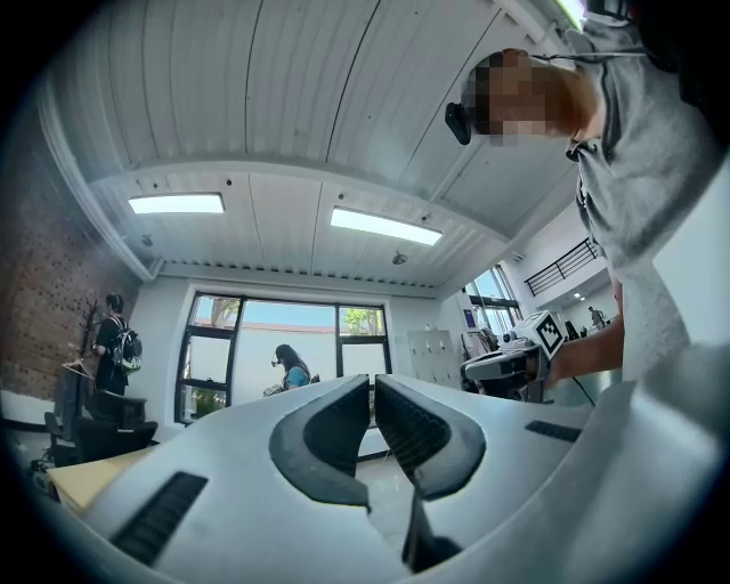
| depth margin the spot at <517, 275> over the spot at <484, 308> | 1.73 meters |
| deeper object, the spot at <230, 155> vs the spot at <351, 277> | The spot at <351, 277> |
| distance camera to the spot at <373, 242> | 2.28 meters |
